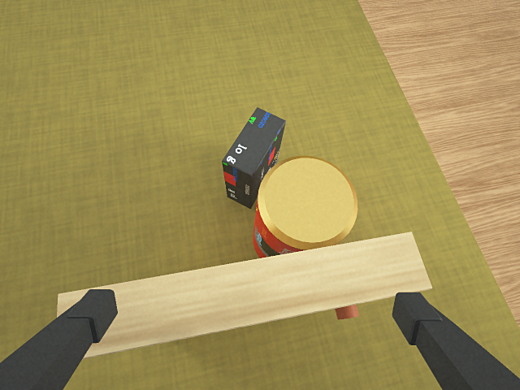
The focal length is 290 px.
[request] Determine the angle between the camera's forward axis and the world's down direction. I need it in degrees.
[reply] ~21°
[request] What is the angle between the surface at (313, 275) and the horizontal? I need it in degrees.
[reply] ~0°
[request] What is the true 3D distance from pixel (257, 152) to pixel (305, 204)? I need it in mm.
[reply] ~75 millimetres
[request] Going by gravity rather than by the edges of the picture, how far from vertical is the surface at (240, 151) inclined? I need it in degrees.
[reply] ~90°
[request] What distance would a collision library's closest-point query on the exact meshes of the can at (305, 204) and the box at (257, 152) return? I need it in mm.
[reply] ~14 millimetres
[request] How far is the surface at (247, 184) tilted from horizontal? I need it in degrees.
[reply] ~90°
